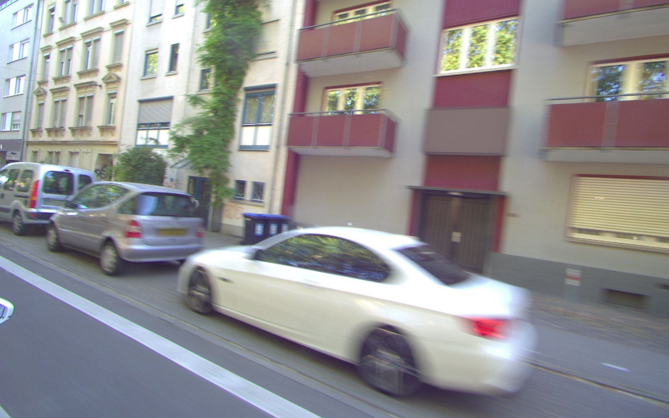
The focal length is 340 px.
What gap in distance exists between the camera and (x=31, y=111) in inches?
1008

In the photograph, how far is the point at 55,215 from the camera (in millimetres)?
7265

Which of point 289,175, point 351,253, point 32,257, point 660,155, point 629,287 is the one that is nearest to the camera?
point 351,253

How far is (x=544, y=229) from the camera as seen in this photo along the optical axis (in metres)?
8.76

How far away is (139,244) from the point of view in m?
5.86

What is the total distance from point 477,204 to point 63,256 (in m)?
10.0

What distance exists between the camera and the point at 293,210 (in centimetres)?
1291

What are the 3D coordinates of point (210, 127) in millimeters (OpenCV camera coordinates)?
(-4940, -3439, 13565)

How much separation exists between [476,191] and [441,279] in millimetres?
6560

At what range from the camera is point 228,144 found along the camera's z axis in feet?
47.0

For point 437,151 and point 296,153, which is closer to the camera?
point 437,151

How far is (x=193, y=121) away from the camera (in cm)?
1306

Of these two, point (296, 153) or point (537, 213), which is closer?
point (537, 213)

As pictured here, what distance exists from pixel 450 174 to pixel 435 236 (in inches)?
72.7

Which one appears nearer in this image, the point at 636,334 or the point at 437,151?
the point at 636,334

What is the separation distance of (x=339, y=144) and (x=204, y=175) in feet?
21.4

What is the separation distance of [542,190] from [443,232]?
2.80 m

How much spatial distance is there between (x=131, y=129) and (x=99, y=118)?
3814mm

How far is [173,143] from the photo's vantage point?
642 inches

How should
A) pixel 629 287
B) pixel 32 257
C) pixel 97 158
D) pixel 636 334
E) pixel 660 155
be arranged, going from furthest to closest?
pixel 97 158, pixel 629 287, pixel 660 155, pixel 32 257, pixel 636 334

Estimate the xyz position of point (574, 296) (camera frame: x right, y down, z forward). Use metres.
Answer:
(4.71, 1.48, 6.80)

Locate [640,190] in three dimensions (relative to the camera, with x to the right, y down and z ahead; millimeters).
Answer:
(7034, -620, 7929)

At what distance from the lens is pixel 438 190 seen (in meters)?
9.64
